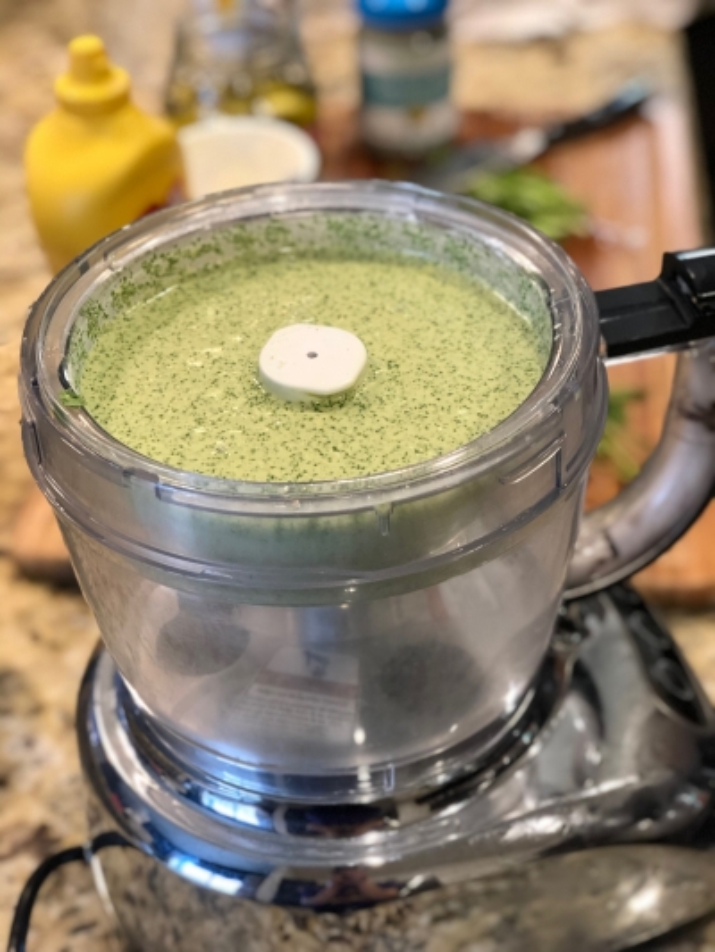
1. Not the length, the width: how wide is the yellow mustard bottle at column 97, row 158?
About 78 mm across.
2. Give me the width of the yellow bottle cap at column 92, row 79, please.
34 mm or so.
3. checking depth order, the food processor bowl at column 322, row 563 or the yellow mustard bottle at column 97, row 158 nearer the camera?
Closer: the food processor bowl
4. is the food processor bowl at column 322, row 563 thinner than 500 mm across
yes
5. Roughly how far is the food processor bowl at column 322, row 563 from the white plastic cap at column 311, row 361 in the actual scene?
They're about 72 mm apart.
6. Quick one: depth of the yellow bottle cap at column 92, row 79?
Around 728 mm.
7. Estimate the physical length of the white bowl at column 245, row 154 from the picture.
Estimated 85 mm.
